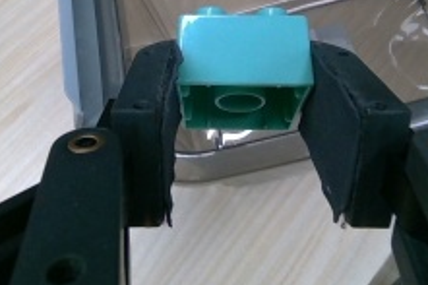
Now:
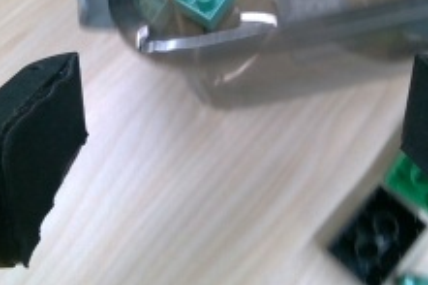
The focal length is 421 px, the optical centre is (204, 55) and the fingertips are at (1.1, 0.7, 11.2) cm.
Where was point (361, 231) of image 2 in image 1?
out of view
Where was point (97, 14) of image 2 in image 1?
[93, 115]
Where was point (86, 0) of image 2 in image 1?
[81, 104]
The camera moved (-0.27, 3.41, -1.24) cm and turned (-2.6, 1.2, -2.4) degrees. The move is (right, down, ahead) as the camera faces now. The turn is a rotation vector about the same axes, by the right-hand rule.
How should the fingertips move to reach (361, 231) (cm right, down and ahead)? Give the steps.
Same point in image 1: out of view, so can't triangulate
Depth by eye ≈ 23.1 cm
Right of the camera ≈ 8.7 cm
Down from the camera ≈ 9.8 cm
Offset = (right, down, depth) − fingertips = (8.7, 9.8, 23.1) − (1.1, 0.7, 11.2) = (7.6, 9.1, 11.9) cm
Would closing now pinch that exact spot? no
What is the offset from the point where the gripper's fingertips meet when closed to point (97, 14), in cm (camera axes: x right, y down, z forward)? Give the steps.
Same point in image 1: (93, 115)
Lens distortion: small
Without the rotation = (93, 115) rotated by (2.6, -1.2, 2.4) degrees = (82, 91)
Parallax in y = 91 − 14 = 77 px
Pixels from centre = 91 − 55 = 36 px
Depth = (focal length × move down − pixels from centre × move ahead) / parallax = (421 × 3.41 − 36 × (-1.24)) / 77 = (1435.61 − (-44.64)) / 77 = 1480.25 / 77 = 19.2 cm
Right of the camera = (x − centre x) × depth / focal length = (97 − 204) × 19.2 / 421 = -4.9 cm
Down from the camera = (y − centre y) × depth / focal length = (14 − 55) × 19.2 / 421 = -1.9 cm
Offset = (right, down, depth) − fingertips = (-4.9, -1.9, 19.2) − (1.1, 0.7, 11.2) = (-6.0, -2.6, 8.0) cm
Would closing now pinch that exact spot? no
